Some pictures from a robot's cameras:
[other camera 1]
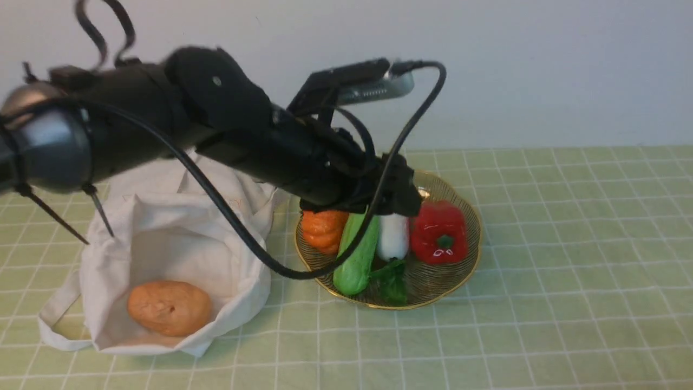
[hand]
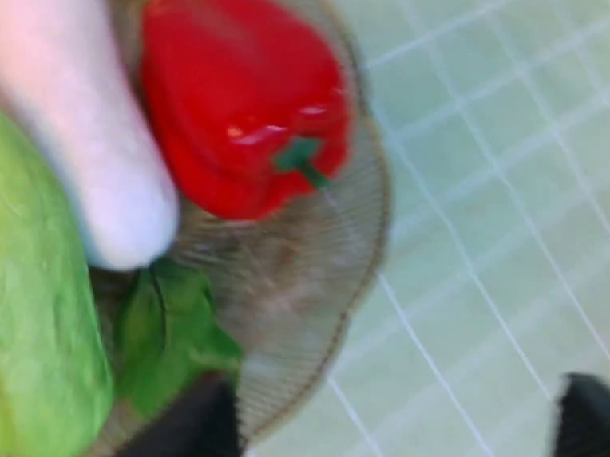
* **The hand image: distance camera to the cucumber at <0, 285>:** 8 in
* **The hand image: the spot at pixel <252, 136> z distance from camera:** 10 in
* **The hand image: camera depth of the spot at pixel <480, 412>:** 14 in
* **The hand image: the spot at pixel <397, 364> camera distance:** 13 in
